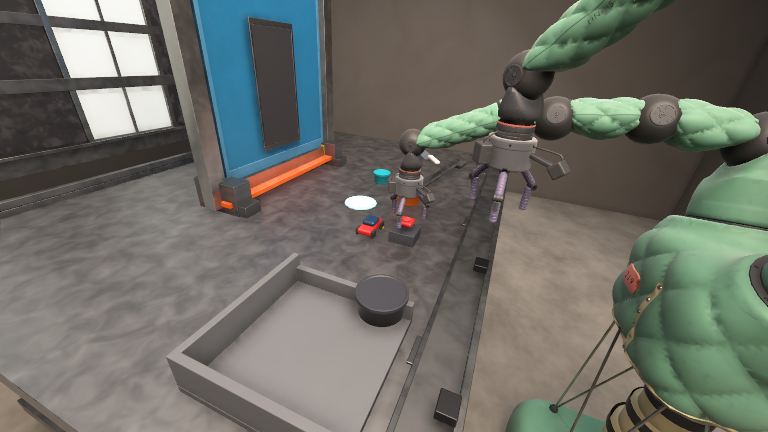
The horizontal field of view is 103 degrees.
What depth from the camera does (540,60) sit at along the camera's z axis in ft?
1.461

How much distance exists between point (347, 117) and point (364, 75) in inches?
20.85

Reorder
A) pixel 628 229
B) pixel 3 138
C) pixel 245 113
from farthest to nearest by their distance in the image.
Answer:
pixel 628 229 → pixel 3 138 → pixel 245 113

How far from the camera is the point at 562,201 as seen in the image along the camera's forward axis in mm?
3195

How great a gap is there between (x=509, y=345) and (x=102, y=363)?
155.4 centimetres

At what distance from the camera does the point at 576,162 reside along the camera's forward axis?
9.842 ft

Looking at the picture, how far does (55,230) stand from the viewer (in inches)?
35.97

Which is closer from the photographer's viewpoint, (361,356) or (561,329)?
(361,356)

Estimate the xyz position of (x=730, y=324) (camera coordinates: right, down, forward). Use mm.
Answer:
(512, 160, 454)

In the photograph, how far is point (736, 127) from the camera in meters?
0.581

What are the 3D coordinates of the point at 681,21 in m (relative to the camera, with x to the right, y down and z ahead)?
(2.265, -1.481, 2.342)

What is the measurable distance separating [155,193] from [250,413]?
107.3 centimetres

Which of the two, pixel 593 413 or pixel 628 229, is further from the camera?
pixel 628 229

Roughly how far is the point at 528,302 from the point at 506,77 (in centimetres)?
165.9

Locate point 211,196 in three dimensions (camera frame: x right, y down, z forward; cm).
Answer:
(-56.5, -6.4, 100.7)

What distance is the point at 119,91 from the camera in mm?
1516

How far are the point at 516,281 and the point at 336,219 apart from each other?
56.79 inches

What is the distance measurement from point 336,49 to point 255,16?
2.728m

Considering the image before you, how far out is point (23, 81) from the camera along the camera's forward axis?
3.974 feet

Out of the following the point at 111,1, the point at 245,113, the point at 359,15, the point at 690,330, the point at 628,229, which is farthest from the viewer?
the point at 359,15

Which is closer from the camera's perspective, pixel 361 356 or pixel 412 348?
pixel 361 356

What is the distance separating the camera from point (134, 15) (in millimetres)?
1503

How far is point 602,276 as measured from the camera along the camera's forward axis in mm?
2094
